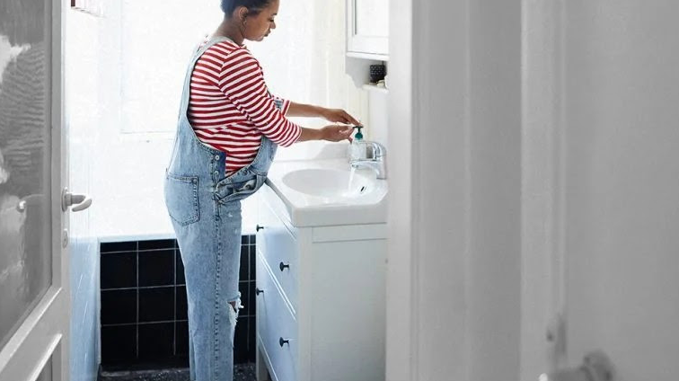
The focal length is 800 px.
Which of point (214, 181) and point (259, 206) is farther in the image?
point (259, 206)

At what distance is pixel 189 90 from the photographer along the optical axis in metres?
2.44

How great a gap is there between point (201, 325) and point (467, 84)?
1.73 meters

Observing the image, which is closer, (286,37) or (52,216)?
(52,216)

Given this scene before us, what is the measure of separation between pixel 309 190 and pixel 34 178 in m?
1.66

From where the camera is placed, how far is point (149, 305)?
130 inches

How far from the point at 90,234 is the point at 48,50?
133cm

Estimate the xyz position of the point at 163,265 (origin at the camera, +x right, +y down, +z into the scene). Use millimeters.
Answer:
(-732, 313, 3284)

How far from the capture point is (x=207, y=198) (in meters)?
2.44

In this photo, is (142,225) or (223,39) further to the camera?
(142,225)

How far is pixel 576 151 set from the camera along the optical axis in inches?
28.2

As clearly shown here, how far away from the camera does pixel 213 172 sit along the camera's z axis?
2.44 m

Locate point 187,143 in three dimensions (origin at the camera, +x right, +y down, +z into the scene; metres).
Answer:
(-0.47, -0.15, 2.44)

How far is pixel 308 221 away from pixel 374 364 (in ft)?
1.60

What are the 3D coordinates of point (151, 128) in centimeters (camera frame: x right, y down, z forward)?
(-81, -26, 338)

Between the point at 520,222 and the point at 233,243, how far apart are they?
161cm

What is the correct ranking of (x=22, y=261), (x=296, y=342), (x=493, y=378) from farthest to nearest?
1. (x=296, y=342)
2. (x=22, y=261)
3. (x=493, y=378)

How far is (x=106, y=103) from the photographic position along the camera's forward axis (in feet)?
10.7

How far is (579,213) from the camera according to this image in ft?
2.35

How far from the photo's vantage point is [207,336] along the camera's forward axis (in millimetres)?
2543

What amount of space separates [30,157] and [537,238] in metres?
0.93

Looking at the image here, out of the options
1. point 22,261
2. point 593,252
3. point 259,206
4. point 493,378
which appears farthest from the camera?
point 259,206

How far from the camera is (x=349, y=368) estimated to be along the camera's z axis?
2.37 meters
